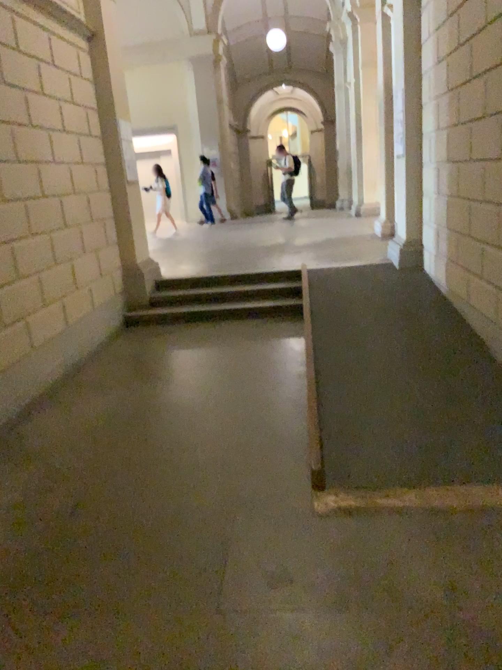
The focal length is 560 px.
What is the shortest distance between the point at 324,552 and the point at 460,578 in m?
0.52

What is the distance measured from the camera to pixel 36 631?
200 centimetres

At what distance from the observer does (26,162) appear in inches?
169

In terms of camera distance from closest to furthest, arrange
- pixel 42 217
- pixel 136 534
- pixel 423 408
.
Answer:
pixel 136 534, pixel 423 408, pixel 42 217

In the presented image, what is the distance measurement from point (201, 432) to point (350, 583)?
1573 millimetres

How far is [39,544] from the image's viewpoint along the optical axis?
98.5 inches

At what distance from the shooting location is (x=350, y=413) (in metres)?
3.33

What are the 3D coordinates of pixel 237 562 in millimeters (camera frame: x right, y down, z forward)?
(-48, 949, 2256)

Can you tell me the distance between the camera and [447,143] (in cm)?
467

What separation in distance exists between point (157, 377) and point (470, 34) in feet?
11.3

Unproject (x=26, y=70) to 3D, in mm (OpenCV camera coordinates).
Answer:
(-1757, -2017, 4387)

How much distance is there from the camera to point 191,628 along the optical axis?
1.95 metres

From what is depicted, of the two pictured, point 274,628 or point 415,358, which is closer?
point 274,628

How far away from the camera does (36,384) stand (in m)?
4.22

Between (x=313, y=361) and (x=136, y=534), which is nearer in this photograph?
(x=136, y=534)

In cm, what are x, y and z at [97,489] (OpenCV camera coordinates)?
(-80, 84, 292)

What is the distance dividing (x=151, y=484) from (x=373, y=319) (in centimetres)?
258

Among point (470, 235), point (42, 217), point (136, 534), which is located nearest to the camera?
point (136, 534)

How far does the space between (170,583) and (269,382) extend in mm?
2174

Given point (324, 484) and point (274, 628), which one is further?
point (324, 484)

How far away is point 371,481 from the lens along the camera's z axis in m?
2.70

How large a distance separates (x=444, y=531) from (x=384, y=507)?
10.9 inches

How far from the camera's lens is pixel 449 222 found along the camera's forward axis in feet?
15.5
